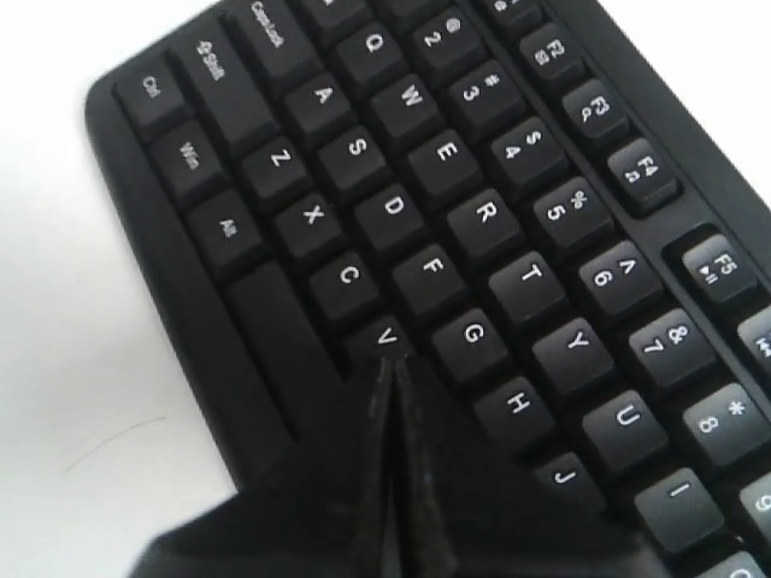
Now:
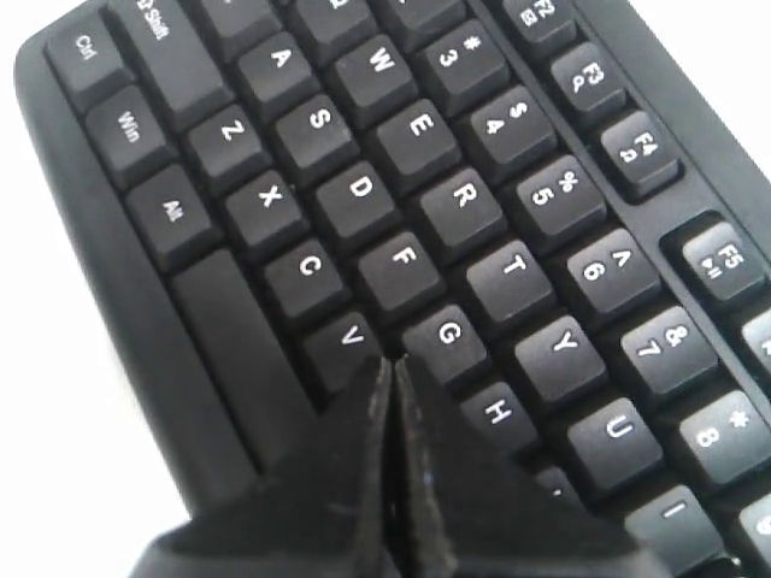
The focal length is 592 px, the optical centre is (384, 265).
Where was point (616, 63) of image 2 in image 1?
[620, 96]
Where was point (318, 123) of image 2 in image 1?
[356, 151]
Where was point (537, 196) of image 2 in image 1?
[551, 213]
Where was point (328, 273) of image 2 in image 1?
[365, 282]
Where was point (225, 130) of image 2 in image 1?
[274, 158]
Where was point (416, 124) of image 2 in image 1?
[442, 151]
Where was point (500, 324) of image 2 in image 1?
[519, 325]
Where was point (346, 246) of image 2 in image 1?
[381, 258]
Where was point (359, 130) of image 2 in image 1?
[392, 157]
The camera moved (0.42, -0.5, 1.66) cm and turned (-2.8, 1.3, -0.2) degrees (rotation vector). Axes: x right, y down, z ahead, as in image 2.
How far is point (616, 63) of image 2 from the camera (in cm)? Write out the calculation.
Same point in image 1: (620, 96)
Lens distortion: small
Corrected for the turn = (620, 96) rotated by (2.8, -1.3, 0.2) degrees = (609, 67)
Parallax in x = 609 - 616 = -7 px, too small to triangulate
Depth by eye ≈ 13.0 cm
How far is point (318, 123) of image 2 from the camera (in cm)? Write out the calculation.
Same point in image 1: (356, 151)
Lens distortion: small
Corrected for the turn = (356, 151) rotated by (2.8, -1.3, 0.2) degrees = (343, 120)
Parallax in x = 343 - 318 = 25 px
Pixels from centre = 343 - 384 = -41 px
Depth = (focal length · move right - pixels from centre · move ahead) / parallax = (592 · 0.42 - (-41) · 1.66) / 25 = (248.64 - (-68.06)) / 25 = 316.7 / 25 = 12.7 cm
